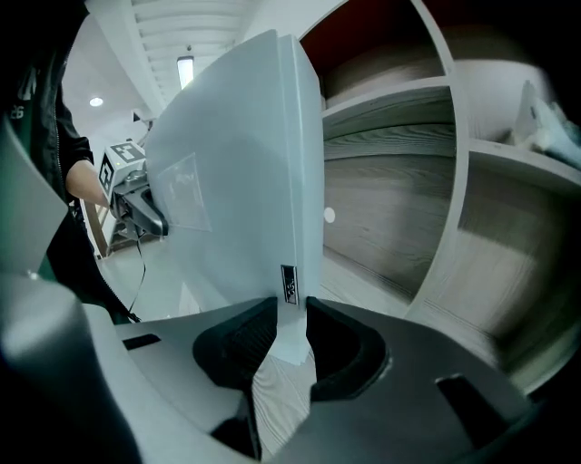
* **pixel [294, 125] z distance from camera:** 6.6 cm
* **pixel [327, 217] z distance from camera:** 43.5 cm
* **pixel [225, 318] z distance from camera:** 6.7 cm
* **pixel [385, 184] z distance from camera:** 25.0 cm
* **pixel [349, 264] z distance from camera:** 36.7 cm
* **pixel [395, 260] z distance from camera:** 26.7 cm
